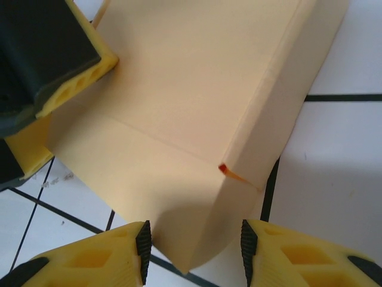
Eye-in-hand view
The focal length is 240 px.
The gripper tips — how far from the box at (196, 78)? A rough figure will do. about 7cm
